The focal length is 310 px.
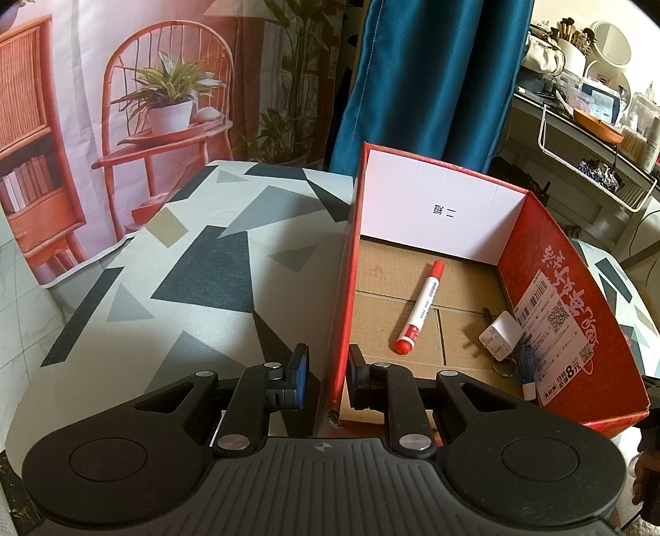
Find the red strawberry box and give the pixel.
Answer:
(345, 264)

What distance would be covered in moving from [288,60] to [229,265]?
3.110 ft

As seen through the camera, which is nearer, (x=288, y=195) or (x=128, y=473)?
(x=128, y=473)

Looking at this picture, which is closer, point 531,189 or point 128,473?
point 128,473

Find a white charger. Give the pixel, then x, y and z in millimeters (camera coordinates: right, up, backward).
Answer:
[501, 336], at (176, -57, -270)

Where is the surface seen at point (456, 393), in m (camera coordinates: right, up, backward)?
(0.038, -0.033, -0.080)

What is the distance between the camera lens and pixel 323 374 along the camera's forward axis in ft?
0.858

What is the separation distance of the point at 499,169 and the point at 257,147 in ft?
2.941

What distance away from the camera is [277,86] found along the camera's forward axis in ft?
3.081

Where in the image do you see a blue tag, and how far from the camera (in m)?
(524, 363), 0.261 m

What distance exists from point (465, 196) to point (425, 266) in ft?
0.336

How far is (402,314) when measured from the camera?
316 mm

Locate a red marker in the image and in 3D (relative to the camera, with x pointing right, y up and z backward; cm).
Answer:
(421,307), at (9.8, -2.9, -30.6)

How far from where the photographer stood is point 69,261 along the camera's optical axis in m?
0.667

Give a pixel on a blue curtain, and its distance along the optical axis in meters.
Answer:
(433, 83), 0.415 meters

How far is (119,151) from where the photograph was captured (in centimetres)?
64.9

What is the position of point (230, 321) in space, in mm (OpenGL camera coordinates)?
(-91, -40, -288)

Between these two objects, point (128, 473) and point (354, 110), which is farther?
point (354, 110)

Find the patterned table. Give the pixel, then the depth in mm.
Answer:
(186,268), 330 mm

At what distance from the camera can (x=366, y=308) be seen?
317 mm

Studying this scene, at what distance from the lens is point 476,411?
0.068m

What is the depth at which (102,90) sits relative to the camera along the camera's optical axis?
50.7cm

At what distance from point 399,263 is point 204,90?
31.33 inches
